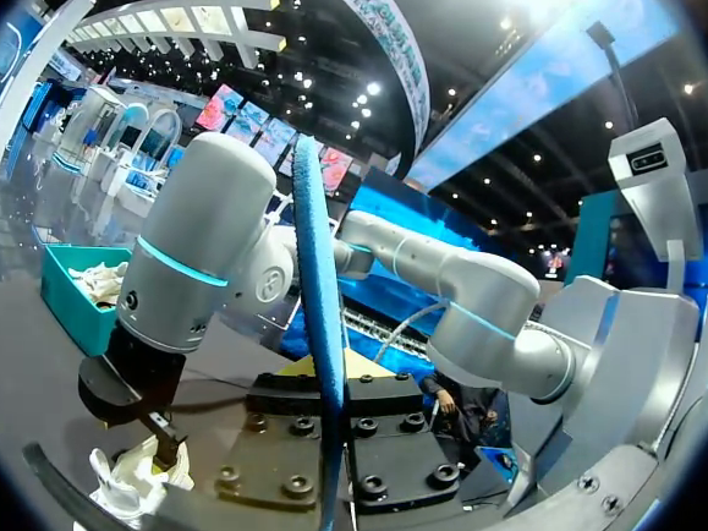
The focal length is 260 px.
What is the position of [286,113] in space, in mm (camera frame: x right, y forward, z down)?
(-1704, 5640, -3880)

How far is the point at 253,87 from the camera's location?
16.051 feet

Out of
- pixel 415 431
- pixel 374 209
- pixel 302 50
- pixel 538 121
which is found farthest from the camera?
pixel 302 50

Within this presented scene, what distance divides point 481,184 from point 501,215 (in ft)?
3.895

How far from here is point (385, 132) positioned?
16.641 feet

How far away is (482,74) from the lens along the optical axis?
109.26 inches

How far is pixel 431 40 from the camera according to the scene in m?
2.619

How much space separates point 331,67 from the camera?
3.747m

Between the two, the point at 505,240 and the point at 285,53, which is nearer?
the point at 285,53

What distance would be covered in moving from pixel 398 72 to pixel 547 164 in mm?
3263

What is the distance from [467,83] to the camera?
3.112 m

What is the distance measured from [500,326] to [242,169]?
1.111 ft

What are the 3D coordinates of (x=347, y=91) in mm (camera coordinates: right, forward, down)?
(-100, 4263, -3416)

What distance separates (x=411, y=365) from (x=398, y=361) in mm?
135

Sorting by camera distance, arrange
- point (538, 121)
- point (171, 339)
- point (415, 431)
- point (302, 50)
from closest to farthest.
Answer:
point (415, 431) → point (171, 339) → point (538, 121) → point (302, 50)

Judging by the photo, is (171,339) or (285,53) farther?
(285,53)

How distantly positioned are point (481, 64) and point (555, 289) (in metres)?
5.247

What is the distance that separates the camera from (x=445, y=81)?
3.288m

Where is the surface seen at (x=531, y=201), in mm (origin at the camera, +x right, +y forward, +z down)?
(4044, 4754, -1413)

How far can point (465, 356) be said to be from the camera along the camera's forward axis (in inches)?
12.02

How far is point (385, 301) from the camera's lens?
2352mm

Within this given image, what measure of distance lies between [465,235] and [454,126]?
2.782m

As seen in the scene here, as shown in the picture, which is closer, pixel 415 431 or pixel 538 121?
pixel 415 431
